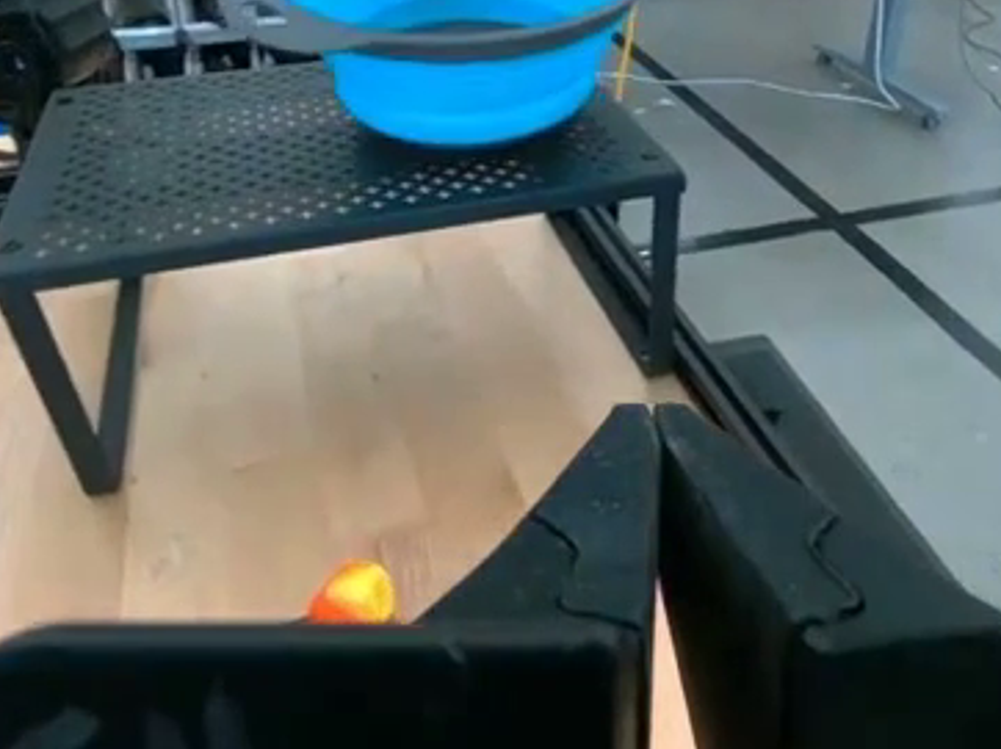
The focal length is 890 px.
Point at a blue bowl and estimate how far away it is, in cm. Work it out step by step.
Position in the image: (460, 59)
Edge pixels: (228, 17), (623, 17)
Size in the image = 623 - 228 = 395 px
Real size ≈ 18.5 cm
Distance from the camera = focal length · real size / size in the image = 890 · 18.5 / 395 = 41.7 cm
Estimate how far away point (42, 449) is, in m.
0.48
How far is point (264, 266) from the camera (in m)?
0.63
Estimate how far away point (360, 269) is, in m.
0.63
